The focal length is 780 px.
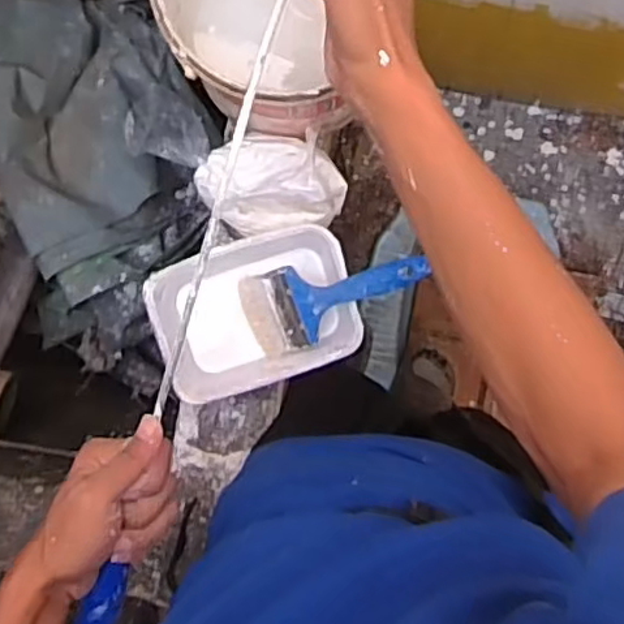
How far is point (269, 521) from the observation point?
1.695 feet

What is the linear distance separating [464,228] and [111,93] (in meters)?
0.750

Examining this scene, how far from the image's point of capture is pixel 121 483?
1.534ft

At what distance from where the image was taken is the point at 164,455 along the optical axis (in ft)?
1.623

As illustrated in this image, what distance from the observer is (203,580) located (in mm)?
485

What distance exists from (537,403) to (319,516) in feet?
0.574

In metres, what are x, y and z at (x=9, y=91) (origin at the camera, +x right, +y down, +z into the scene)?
(-0.384, -0.280, 0.992)

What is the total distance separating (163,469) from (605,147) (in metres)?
1.197

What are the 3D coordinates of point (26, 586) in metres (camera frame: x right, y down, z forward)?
(-0.166, 0.160, 0.462)

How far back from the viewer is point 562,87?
1.365 metres

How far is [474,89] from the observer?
1.392 metres

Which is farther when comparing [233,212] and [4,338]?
[4,338]

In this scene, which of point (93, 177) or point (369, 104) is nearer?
point (369, 104)

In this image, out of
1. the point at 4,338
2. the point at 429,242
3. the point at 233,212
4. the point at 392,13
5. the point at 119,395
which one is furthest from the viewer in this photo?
the point at 119,395

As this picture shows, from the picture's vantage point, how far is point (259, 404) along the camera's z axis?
746 mm

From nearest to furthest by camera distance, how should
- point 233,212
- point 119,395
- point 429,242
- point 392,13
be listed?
point 392,13 < point 429,242 < point 233,212 < point 119,395

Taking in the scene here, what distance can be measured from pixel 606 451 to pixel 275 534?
0.214m

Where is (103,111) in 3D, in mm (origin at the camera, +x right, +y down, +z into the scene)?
(-272, -262, 1018)

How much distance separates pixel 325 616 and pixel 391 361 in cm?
103.3

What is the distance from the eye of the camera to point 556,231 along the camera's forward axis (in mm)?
1438

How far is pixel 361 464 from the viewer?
1.972ft

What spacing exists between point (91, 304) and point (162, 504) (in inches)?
22.40

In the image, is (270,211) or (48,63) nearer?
(270,211)
